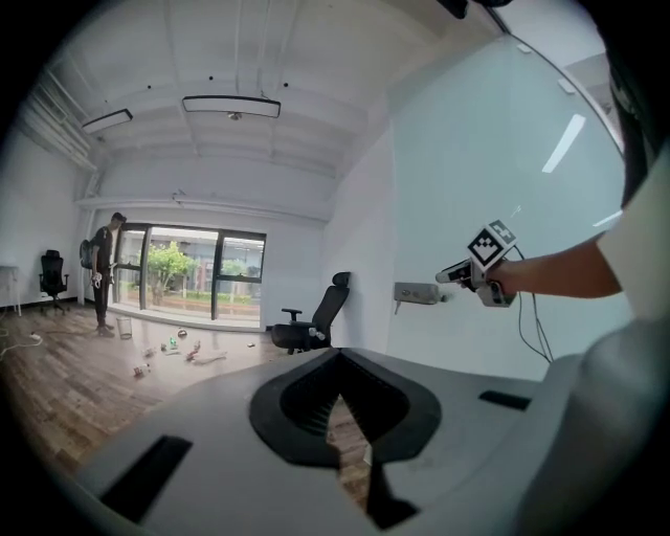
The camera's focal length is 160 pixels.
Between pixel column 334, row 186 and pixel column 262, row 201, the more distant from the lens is pixel column 334, row 186.
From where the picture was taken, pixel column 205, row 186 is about 2.1 m away.
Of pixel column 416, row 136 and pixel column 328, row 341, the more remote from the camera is pixel column 328, row 341.
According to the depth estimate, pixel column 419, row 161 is 0.6 m from the camera.
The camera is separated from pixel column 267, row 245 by 2.7 m.
